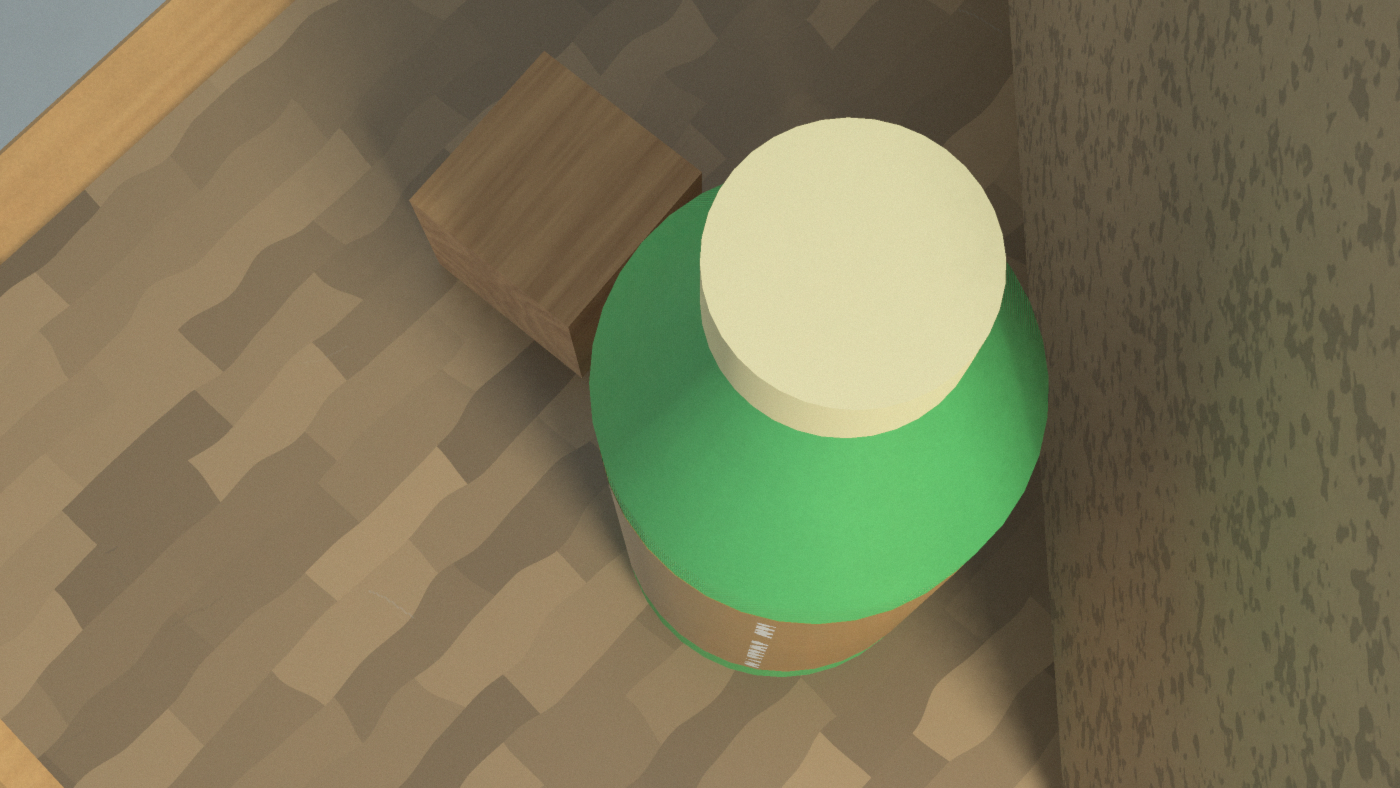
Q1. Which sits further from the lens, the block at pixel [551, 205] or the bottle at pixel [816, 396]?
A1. the block

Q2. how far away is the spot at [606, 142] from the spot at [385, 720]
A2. approx. 4.4 in

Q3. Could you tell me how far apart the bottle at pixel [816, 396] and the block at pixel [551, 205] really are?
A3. approx. 5.7 in

